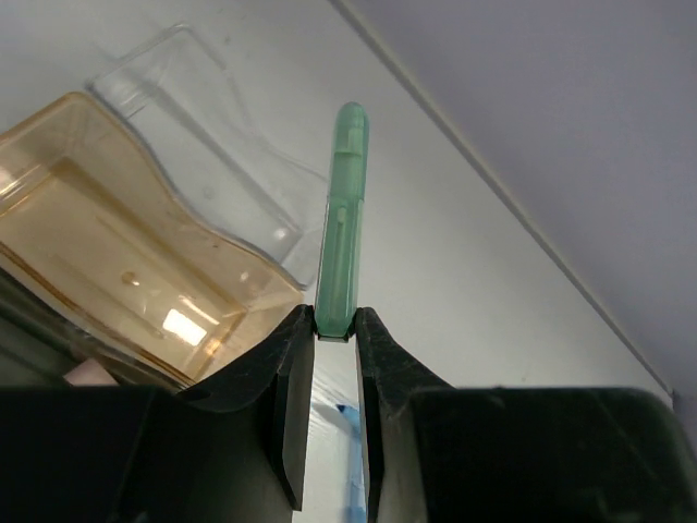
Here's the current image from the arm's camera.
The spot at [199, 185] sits 12 inches from the camera.
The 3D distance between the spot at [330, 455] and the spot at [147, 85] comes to 12 inches.
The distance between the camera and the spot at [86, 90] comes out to 10 inches.
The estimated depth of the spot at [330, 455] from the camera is 13 inches.
